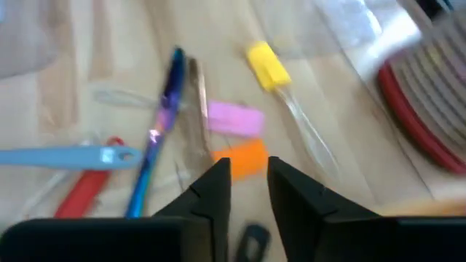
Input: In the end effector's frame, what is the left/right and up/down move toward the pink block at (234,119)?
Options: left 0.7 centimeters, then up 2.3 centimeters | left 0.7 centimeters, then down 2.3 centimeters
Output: left 0.7 centimeters, then down 2.3 centimeters
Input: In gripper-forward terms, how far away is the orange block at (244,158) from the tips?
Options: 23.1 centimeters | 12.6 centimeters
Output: 12.6 centimeters
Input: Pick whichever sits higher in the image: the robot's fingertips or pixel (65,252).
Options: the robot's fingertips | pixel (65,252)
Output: the robot's fingertips
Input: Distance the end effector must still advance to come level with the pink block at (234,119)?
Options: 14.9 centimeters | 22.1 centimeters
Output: 14.9 centimeters
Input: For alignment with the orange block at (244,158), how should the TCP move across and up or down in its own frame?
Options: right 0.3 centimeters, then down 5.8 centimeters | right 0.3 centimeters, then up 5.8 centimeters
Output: right 0.3 centimeters, then down 5.8 centimeters
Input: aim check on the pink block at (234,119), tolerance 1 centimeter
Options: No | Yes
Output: No
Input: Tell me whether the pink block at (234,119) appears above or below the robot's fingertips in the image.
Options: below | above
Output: above
